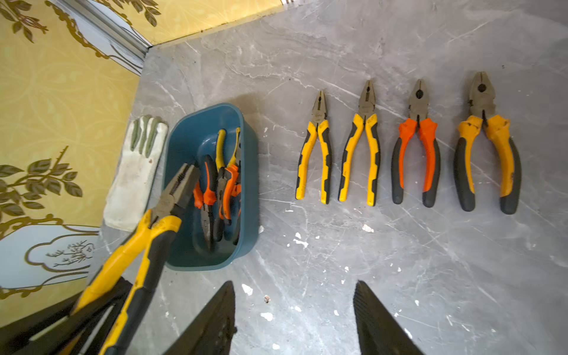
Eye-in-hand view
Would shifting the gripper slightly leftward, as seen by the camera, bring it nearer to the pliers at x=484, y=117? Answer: No
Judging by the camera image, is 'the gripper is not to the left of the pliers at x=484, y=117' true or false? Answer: False
